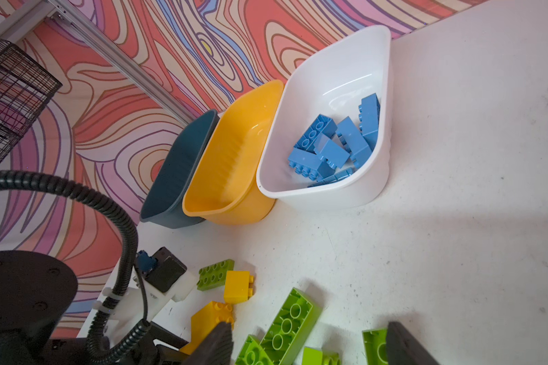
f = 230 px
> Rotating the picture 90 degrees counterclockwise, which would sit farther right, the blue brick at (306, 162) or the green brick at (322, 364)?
the green brick
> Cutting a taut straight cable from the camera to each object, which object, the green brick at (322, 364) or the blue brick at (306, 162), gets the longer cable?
the blue brick
